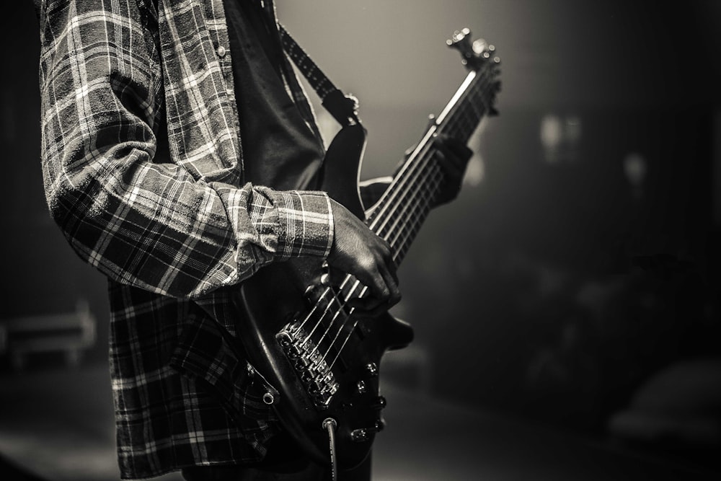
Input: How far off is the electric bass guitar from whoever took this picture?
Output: 1.65m.
